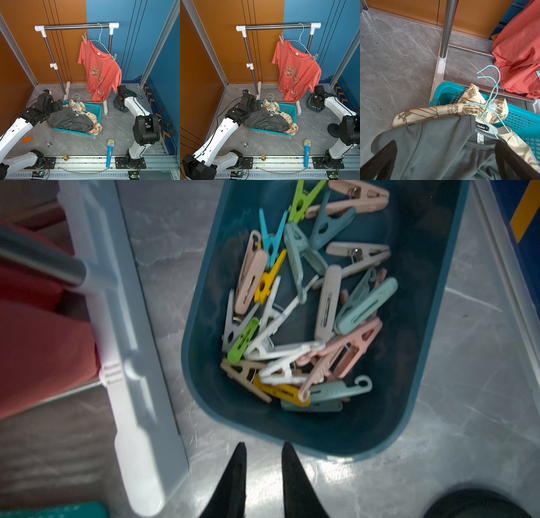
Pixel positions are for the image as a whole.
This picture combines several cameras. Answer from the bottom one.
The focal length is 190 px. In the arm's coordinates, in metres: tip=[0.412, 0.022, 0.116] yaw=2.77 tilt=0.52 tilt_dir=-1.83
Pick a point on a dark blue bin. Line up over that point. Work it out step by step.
Dark blue bin: pixel (430, 326)
Going straight down, the gripper lands at: (270, 416)
Error right in the image ≈ 0.108 m
Error up in the image ≈ 0.065 m
Image right, in the arm's axes = (cos(yaw), sin(yaw)) = (cos(2.77), sin(2.77)) = (-0.932, 0.363)
Image up, in the arm's axes = (-sin(yaw), cos(yaw)) = (-0.363, -0.932)
Move = error right * image right + error up * image up = 0.108 * (-0.932, 0.363) + 0.065 * (-0.363, -0.932) = (-0.124, -0.021) m
Goal = tip + move = (0.412, 0.022) + (-0.124, -0.021) = (0.288, 0.001) m
Distance to move = sqrt((-0.124)^2 + (-0.021)^2) = 0.126 m
Already lined up (within 0.02 m)? 0.126 >= 0.02, so no
